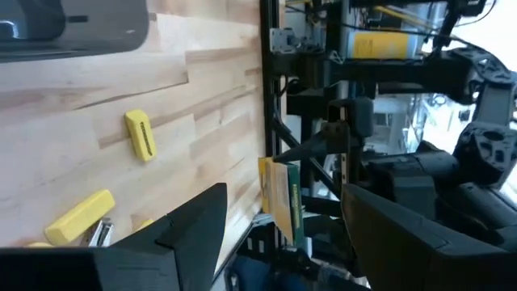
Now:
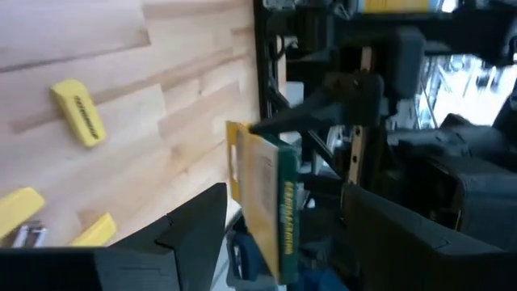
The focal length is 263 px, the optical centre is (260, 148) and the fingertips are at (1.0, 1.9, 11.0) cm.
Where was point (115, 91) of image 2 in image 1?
[162, 119]
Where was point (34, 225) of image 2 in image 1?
[106, 221]
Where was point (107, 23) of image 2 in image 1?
[162, 67]
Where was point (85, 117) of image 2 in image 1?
[145, 138]
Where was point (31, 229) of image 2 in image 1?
[104, 225]
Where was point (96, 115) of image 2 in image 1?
[152, 136]
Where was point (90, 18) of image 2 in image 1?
[152, 64]
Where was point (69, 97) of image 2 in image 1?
[137, 122]
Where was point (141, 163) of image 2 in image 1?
[176, 178]
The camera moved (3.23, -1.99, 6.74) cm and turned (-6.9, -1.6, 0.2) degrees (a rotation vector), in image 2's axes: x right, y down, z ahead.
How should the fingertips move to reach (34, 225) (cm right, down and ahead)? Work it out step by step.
In image 1: (106, 221)
Lens distortion: small
With the camera's turn undone = (106, 221) rotated by (6.9, 1.6, -0.2) degrees = (120, 187)
Parallax in x = 120 - 34 = 86 px
Pixels from centre = 120 - 260 = -140 px
Depth = (focal length · move right - pixels from centre · move ahead) / parallax = (263 · 3.23 - (-140) · 6.74) / 86 = (849.49 - (-943.6)) / 86 = 1793.09 / 86 = 20.8 cm
Right of the camera ≈ -18.2 cm
Down from the camera ≈ 6.2 cm
Offset = (right, down, depth) - fingertips = (-18.2, 6.2, 20.8) - (1.0, 1.9, 11.0) = (-19.2, 4.3, 9.8) cm
Between the fingers? no
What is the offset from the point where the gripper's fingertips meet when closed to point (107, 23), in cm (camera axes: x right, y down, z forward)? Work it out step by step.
In image 1: (162, 67)
Lens distortion: small
With the camera's turn undone = (162, 67) rotated by (6.9, 1.6, -0.2) degrees = (166, 32)
Parallax in x = 166 - 107 = 59 px
Pixels from centre = 166 - 260 = -94 px
Depth = (focal length · move right - pixels from centre · move ahead) / parallax = (263 · 3.23 - (-94) · 6.74) / 59 = (849.49 - (-633.56)) / 59 = 1483.05 / 59 = 25.1 cm
Right of the camera ≈ -14.9 cm
Down from the camera ≈ -12.0 cm
Offset = (right, down, depth) - fingertips = (-14.9, -12.0, 25.1) - (1.0, 1.9, 11.0) = (-15.9, -13.9, 14.1) cm
Between the fingers? no
